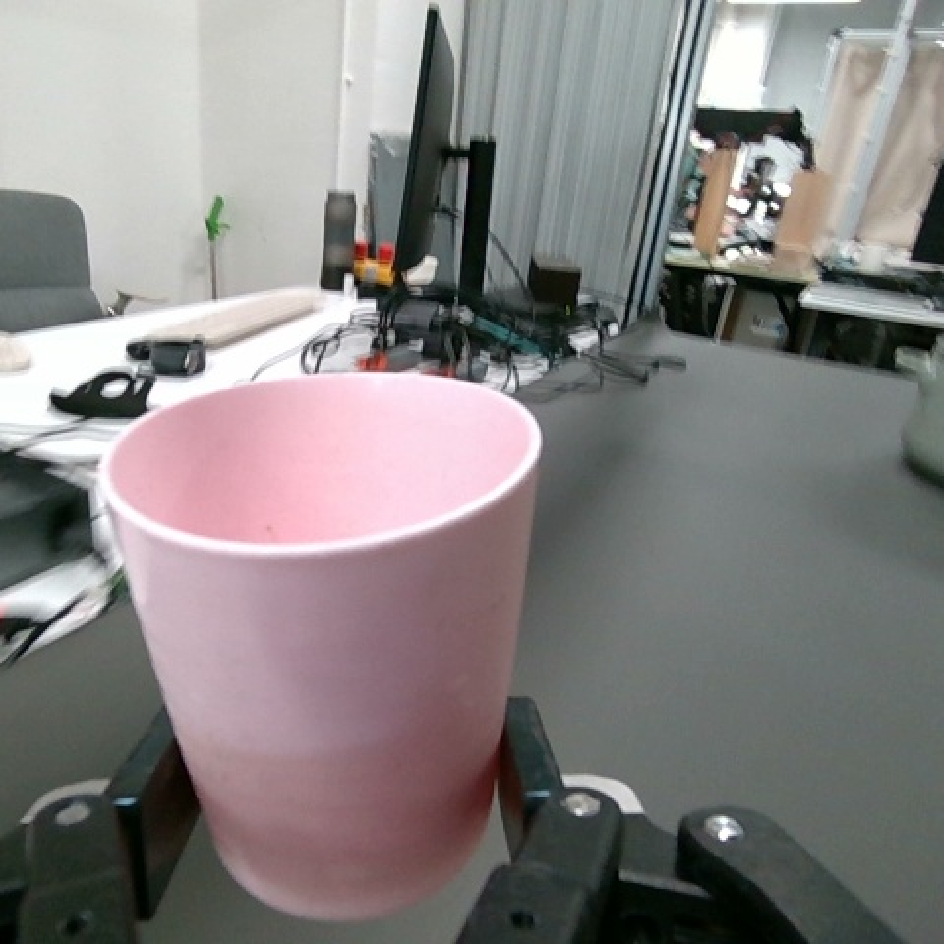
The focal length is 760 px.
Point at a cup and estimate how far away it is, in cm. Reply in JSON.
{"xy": [339, 667], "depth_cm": 9.5}
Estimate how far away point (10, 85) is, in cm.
205.5
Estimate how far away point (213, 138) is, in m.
2.623
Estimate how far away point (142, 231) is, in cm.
251.7
